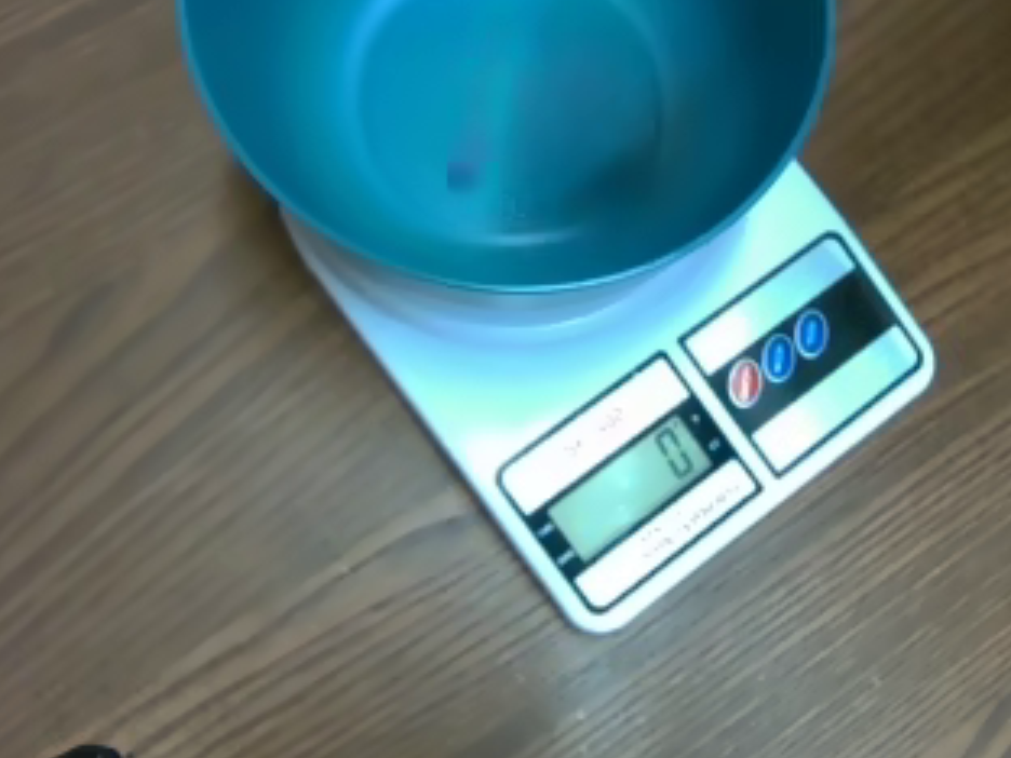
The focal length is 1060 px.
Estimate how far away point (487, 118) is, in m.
0.320
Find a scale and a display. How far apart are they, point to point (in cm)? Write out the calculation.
Scale: at (636, 406), depth ≈ 33.1 cm
Display: at (659, 464), depth ≈ 33.1 cm
Gap across the image ≈ 2.0 cm
Depth gap = 33.1 - 33.1 = 0.0 cm
Total distance = sqrt(gap across the image^2 + depth gap^2) = sqrt(2.0^2 + 0.0^2) = 2.0 cm
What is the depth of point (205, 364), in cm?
33.6
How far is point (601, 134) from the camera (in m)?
0.325
